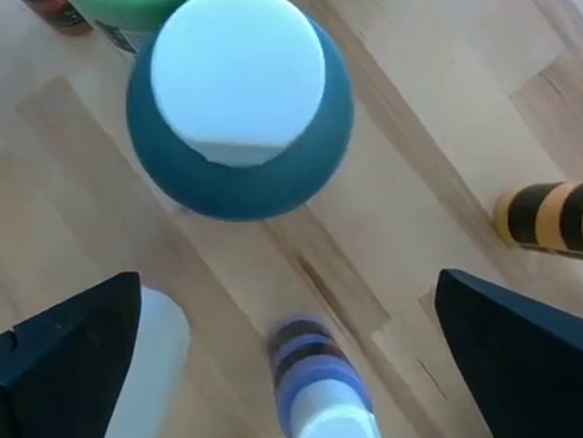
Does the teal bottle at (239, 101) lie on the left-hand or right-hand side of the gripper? Left
